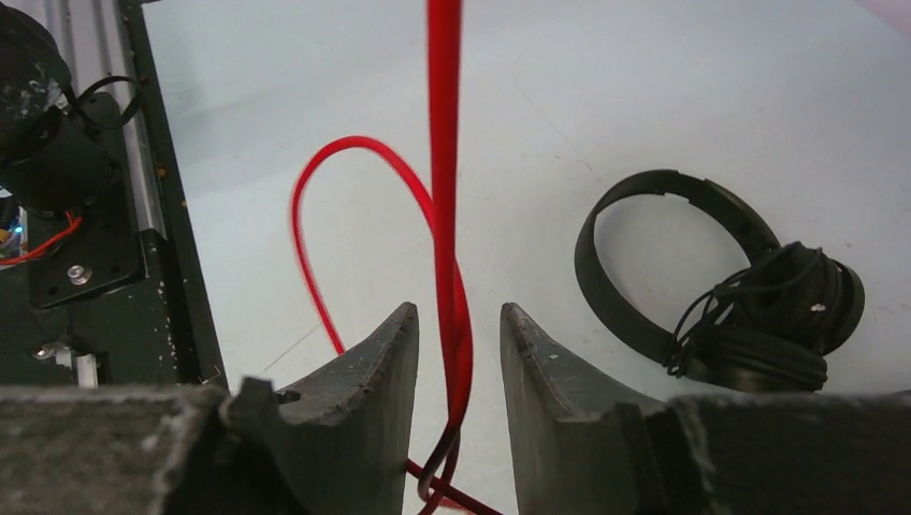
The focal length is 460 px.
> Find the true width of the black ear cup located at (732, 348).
roughly 2.3 centimeters
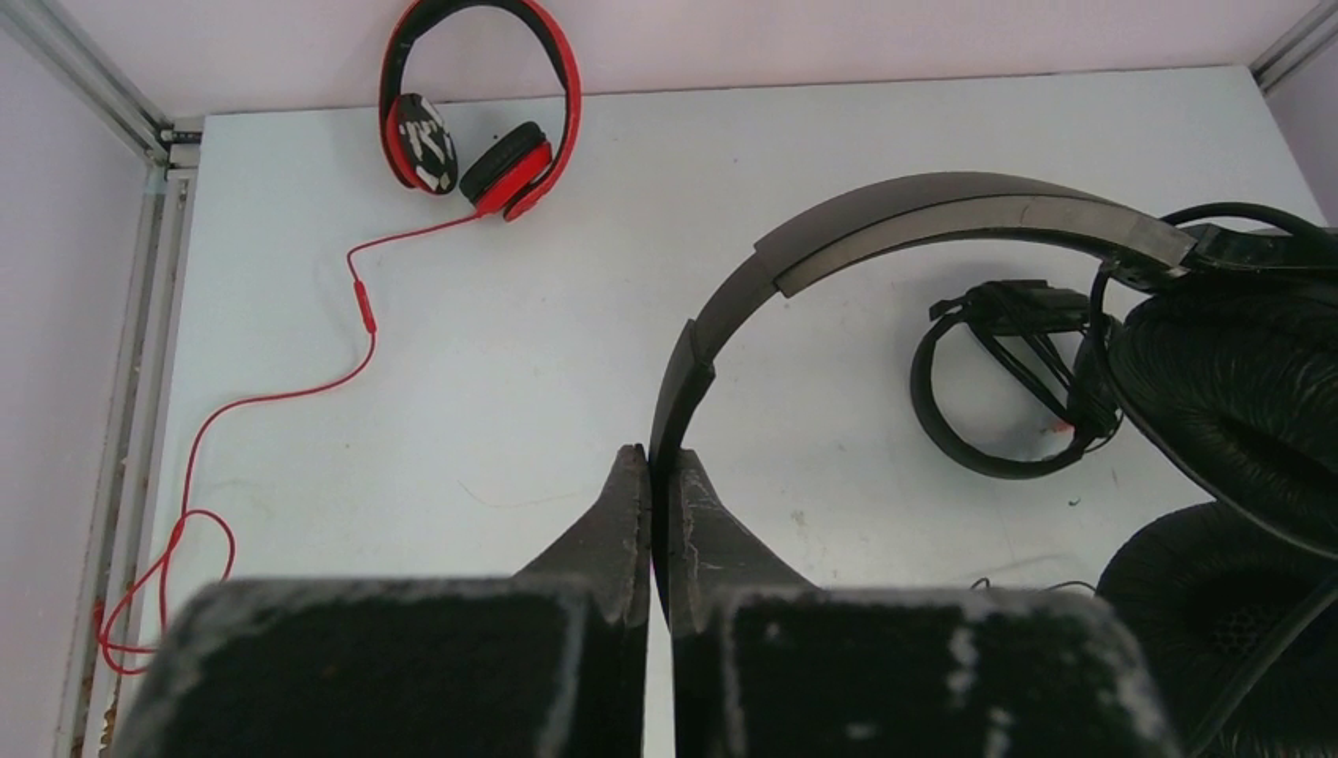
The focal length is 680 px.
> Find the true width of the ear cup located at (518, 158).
roughly 3.9 centimeters
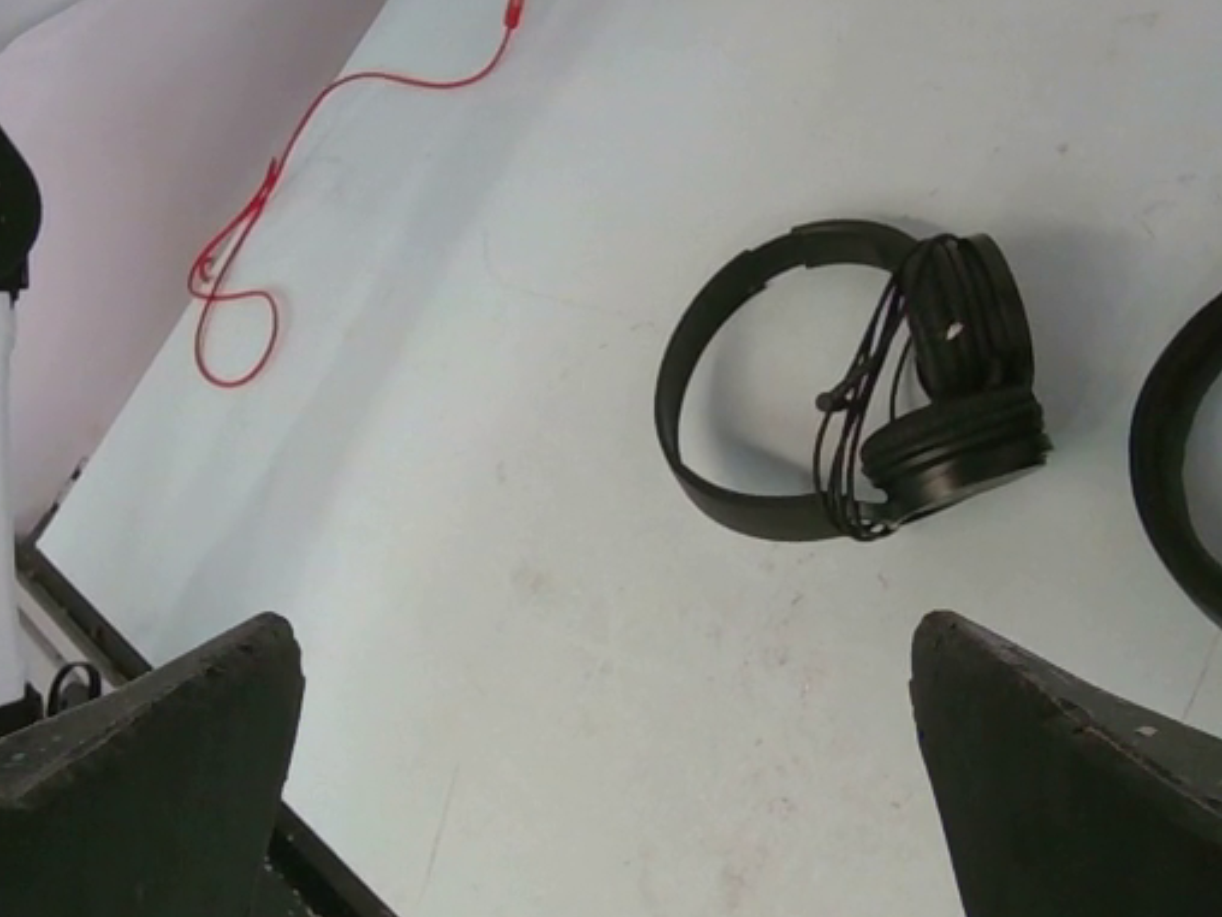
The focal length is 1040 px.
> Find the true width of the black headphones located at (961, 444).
roughly 16.4 centimeters
